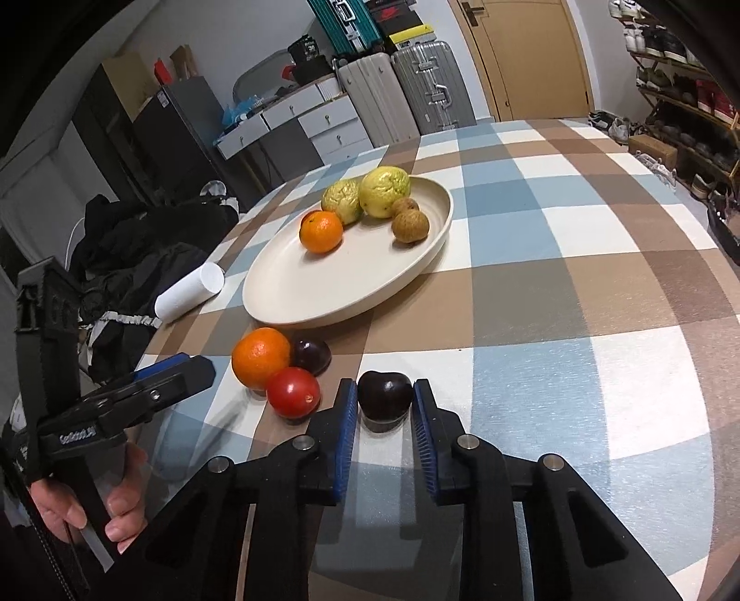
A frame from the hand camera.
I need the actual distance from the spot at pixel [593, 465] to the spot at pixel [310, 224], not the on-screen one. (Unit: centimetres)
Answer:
26.8
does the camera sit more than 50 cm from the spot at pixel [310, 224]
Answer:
nope
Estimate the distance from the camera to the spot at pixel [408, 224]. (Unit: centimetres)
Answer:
20.7
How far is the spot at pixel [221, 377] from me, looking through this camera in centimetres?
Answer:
21.3
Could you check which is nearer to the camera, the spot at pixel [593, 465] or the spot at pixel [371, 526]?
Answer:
spot at pixel [593, 465]
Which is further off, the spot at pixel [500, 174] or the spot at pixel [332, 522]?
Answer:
spot at pixel [500, 174]
